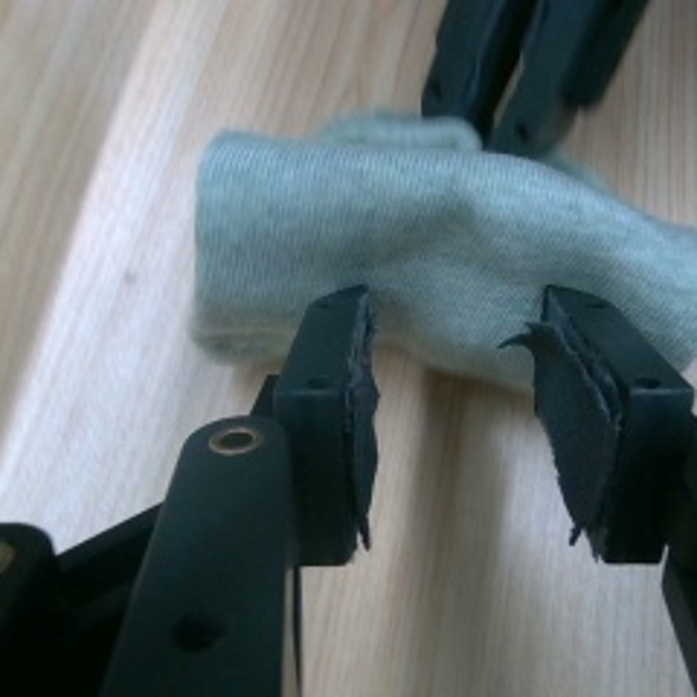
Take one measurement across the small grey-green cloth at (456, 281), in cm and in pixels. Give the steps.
Physical span ≈ 4.5 cm
Endpoints: (448, 371), (472, 131)
Span in pixels = √((472 − 448)² + (371 − 131)²) = 241 px
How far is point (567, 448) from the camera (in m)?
0.09
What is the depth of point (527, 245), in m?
0.09
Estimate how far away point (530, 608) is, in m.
0.12
